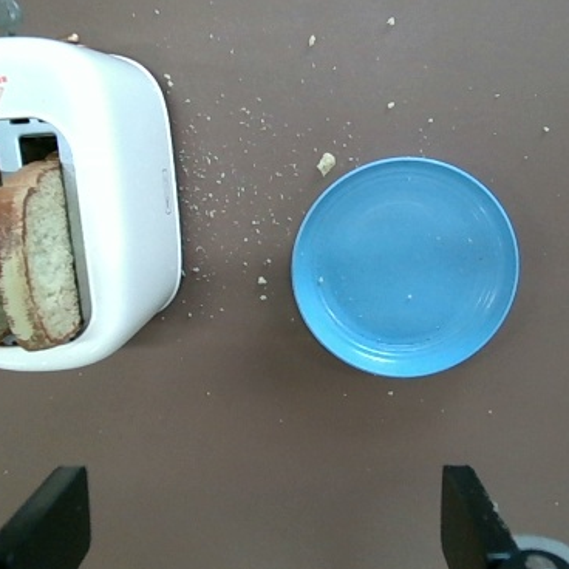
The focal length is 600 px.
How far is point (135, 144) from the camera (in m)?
0.430
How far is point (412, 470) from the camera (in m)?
0.588
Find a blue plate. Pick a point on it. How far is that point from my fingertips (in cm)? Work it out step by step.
Where the fingertips would meet: at (267, 478), depth ≈ 16.4 cm
Blue plate: at (404, 252), depth ≈ 53.7 cm
Forward = object depth - fingertip depth = 53.7 - 16.4 = 37.3 cm
Right of the fingertips ≈ 9.9 cm
Down from the fingertips ≈ -6.2 cm
Total distance = √(forward² + right² + down²) = √(37.3² + 9.9² + (-6.2)²) = 39.1 cm
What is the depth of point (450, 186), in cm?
51.4
